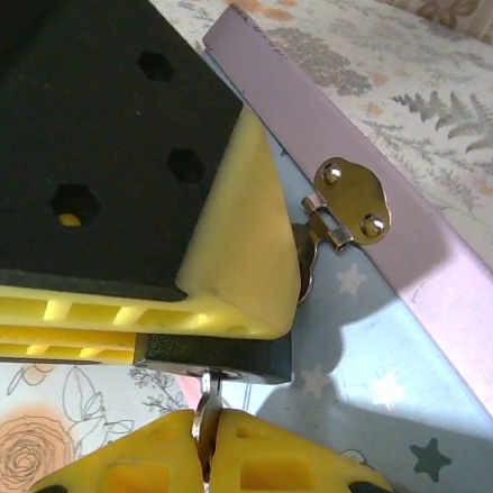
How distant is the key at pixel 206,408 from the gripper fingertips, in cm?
1.3
